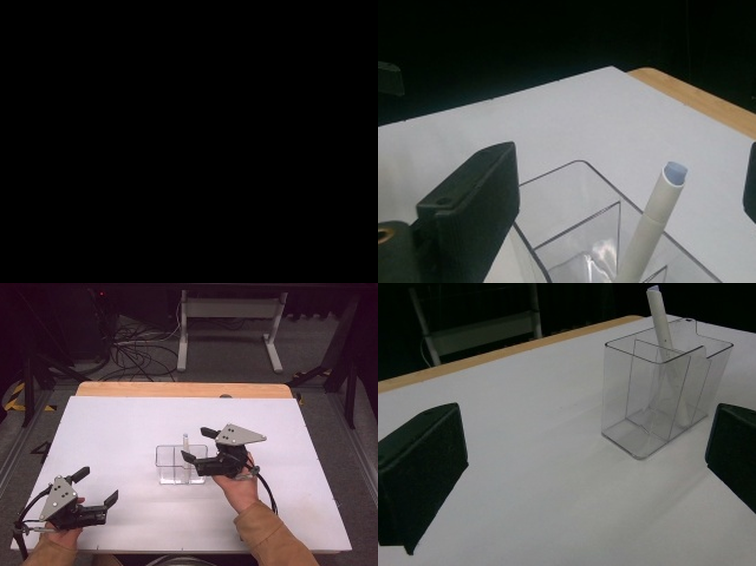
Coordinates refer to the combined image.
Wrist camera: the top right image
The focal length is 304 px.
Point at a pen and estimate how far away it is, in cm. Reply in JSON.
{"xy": [653, 229], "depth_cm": 15.3}
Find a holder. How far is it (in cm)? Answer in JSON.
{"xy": [562, 250], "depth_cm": 17.8}
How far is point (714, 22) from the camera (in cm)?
153.3
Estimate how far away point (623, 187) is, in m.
0.335
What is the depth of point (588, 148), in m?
0.396
